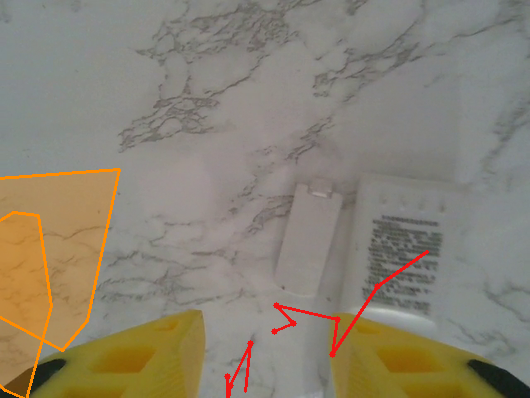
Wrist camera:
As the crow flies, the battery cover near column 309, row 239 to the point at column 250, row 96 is 3.3 inches.
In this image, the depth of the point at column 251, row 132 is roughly 7.0 inches.
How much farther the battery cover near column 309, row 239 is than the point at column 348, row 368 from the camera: 4.1 inches.
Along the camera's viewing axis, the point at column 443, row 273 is 5.9 inches out.
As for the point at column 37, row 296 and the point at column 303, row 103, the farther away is the point at column 37, row 296.
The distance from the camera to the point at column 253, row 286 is 7.4 inches.
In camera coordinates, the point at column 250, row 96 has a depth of 6.9 inches.
